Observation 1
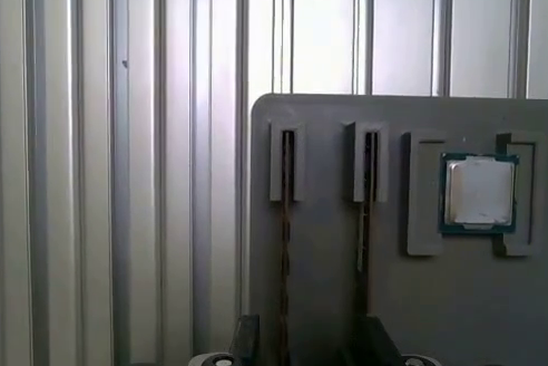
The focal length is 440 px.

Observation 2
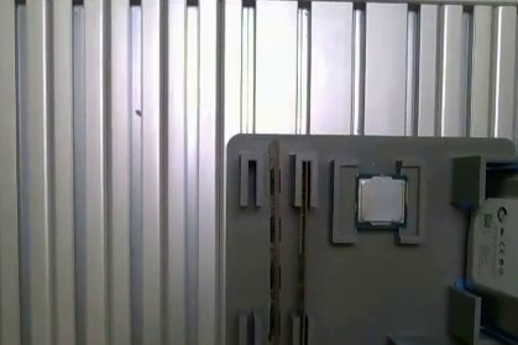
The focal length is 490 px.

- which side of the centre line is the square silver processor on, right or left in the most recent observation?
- Right
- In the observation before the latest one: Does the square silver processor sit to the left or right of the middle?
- Right
